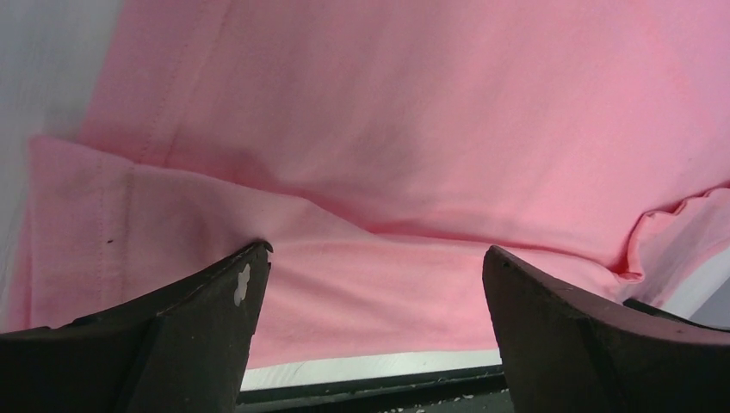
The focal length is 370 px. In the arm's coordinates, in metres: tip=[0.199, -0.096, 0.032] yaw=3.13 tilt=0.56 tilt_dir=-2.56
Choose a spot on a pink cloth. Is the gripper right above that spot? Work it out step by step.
Pink cloth: at (391, 135)
Going straight down, the gripper lands at: (350, 229)
Gap right in the picture ≈ 0.019 m
Gap up in the picture ≈ 0.039 m
Picture right, in the arm's axes = (cos(yaw), sin(yaw)) = (cos(3.13), sin(3.13)) = (-1.000, 0.012)
Picture up, in the arm's axes = (-sin(yaw), cos(yaw)) = (-0.012, -1.000)
Move = gap right * picture right + gap up * picture up = 0.019 * (-1.000, 0.012) + 0.039 * (-0.012, -1.000) = (-0.019, -0.039) m
Goal = tip + move = (0.199, -0.096) + (-0.019, -0.039) = (0.180, -0.135) m
Length of the move = sqrt((-0.019)^2 + (-0.039)^2) = 0.043 m
Lined up (within 0.02 m)? 0.043 >= 0.02, so no
